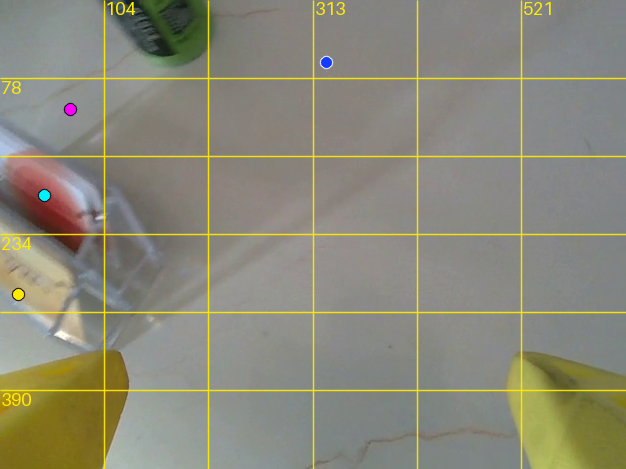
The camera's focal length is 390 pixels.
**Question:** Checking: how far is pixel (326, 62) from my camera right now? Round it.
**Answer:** 22 cm

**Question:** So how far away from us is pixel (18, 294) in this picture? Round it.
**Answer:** 20 cm

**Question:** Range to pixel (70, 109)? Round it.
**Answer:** 23 cm

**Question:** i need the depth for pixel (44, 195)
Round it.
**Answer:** 16 cm

